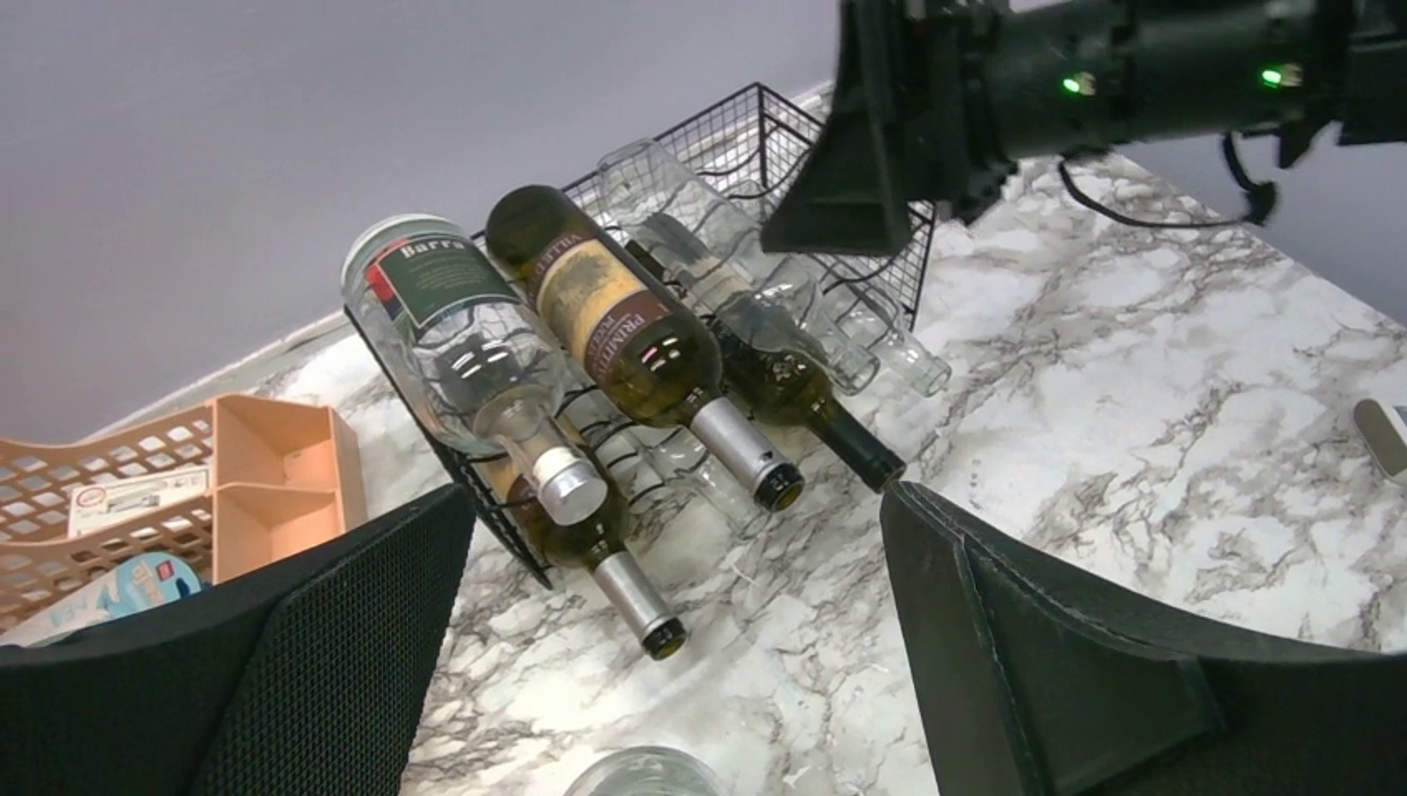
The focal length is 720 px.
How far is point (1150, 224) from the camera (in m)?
0.670
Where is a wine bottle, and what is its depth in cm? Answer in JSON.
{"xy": [583, 546], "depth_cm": 47.1}
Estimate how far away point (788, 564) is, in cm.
51.6
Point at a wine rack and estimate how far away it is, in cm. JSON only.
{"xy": [715, 148], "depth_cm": 78.1}
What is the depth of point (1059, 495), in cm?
53.0
